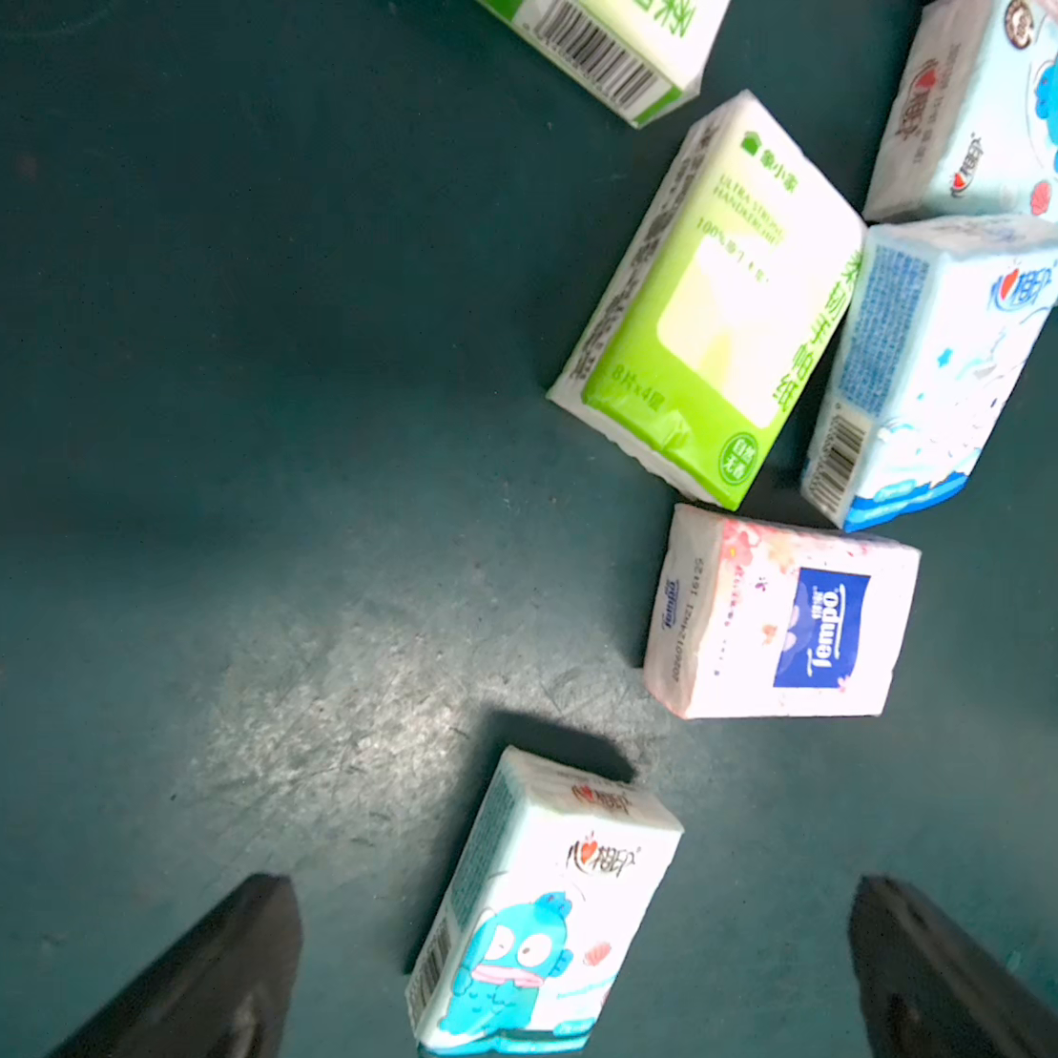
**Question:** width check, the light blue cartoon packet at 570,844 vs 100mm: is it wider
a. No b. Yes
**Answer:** a.

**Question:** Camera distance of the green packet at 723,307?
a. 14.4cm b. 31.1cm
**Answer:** a.

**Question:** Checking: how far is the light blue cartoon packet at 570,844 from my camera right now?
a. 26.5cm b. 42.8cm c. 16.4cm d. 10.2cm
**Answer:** c.

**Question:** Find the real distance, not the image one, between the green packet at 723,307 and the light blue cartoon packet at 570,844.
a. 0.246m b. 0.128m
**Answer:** b.

